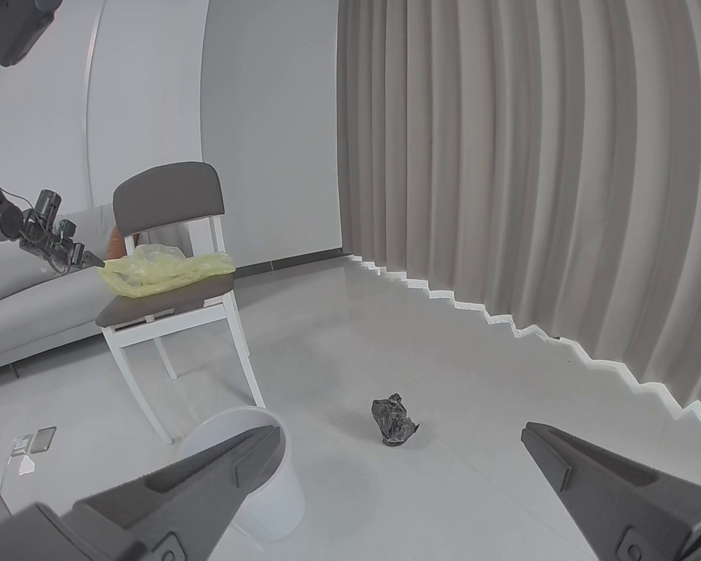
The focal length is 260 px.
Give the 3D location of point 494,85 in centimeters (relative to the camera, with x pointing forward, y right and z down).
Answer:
(95.3, 62.7, -93.4)

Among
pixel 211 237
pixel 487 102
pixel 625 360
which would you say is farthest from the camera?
pixel 211 237

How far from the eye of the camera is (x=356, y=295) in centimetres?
167.2

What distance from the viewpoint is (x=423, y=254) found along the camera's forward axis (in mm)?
1657

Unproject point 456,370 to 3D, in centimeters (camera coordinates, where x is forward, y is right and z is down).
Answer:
(88.4, 38.7, 33.2)

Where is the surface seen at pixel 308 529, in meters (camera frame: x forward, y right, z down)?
(0.435, -0.118, 0.538)

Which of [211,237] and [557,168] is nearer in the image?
[557,168]

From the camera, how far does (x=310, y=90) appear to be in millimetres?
2053

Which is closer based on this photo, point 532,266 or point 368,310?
point 532,266

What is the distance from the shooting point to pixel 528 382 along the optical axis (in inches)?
29.44

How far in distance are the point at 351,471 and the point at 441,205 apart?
1.313 m

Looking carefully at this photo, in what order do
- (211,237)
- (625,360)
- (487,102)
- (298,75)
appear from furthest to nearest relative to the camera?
(298,75) → (211,237) → (487,102) → (625,360)

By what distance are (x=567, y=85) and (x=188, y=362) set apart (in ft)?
6.433

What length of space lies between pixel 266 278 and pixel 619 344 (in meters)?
2.270

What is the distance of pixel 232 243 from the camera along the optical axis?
2.146 meters

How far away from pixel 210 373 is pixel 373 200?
155.5cm

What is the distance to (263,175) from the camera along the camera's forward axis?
2110 millimetres

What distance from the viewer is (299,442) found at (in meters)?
0.677

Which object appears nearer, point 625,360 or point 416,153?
point 625,360

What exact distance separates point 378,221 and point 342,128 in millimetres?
981

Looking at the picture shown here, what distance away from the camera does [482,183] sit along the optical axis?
3.733 ft

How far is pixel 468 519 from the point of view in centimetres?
39.5

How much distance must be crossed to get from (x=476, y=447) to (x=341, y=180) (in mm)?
2286
